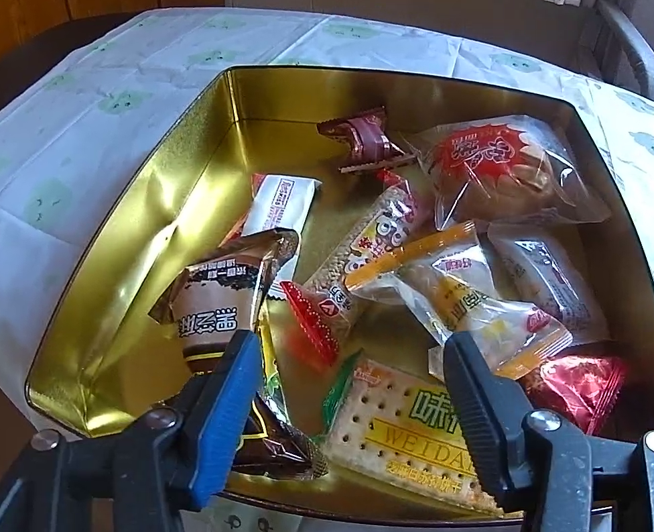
> Please tell me the depth of the point at (126,115) as seen from the camera. (in cm)
35.4 cm
> quick check: the point at (11,86) or the point at (48,361) closer to cam?
The point at (48,361)
> The point at (222,311) is it farther from camera than the point at (139,81)?
No
> What is the depth value of the point at (72,374)? (in cm)
17.5 cm
